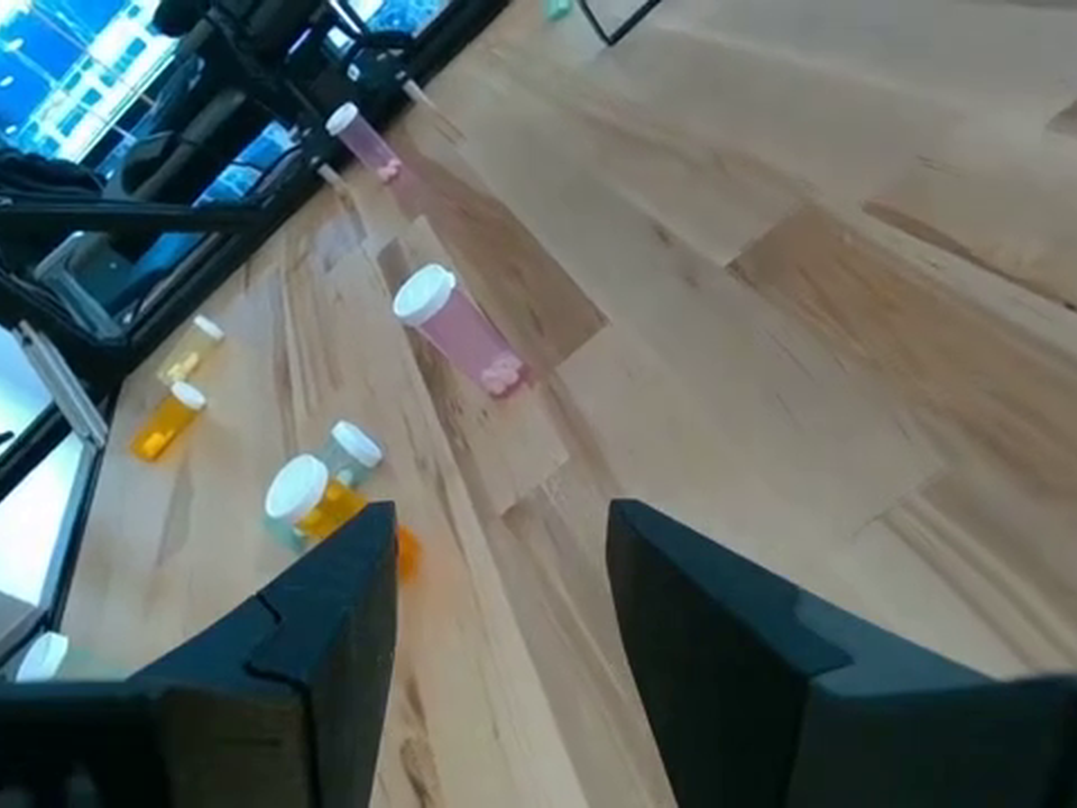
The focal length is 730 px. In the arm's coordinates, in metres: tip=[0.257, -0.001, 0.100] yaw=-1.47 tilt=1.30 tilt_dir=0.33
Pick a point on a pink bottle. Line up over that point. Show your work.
Pink bottle: pixel (434, 306)
Going straight down, the gripper lands at: (800, 772)
Offset right in the image ≈ -0.057 m
Offset up in the image ≈ 0.171 m
Image right, in the arm's axes = (cos(yaw), sin(yaw)) = (cos(-1.47), sin(-1.47)) = (0.101, -0.995)
Image up, in the arm's axes = (-sin(yaw), cos(yaw)) = (0.995, 0.101)
Move = offset right × image right + offset up × image up = -0.057 × (0.101, -0.995) + 0.171 × (0.995, 0.101) = (0.164, 0.074) m
Target = tip + move = (0.257, -0.001) + (0.164, 0.074) = (0.421, 0.073) m
Length of the move = √(0.164² + 0.074²) = 0.180 m
Lined up before moving (within 0.02 m)? 0.180 ≥ 0.02, so no
